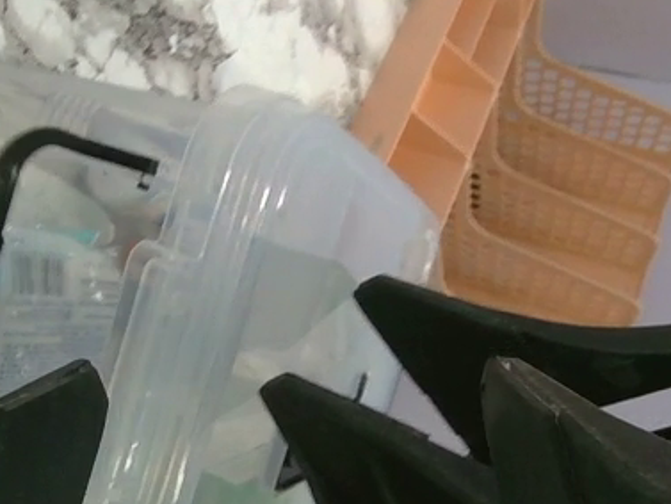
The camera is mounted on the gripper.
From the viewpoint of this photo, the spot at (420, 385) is 10 inches away.
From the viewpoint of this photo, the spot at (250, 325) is 7 inches away.
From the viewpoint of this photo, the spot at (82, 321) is 10 inches away.
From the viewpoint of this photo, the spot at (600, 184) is 33 inches away.
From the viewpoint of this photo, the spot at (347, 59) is 21 inches away.
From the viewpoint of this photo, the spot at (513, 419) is 5 inches away.
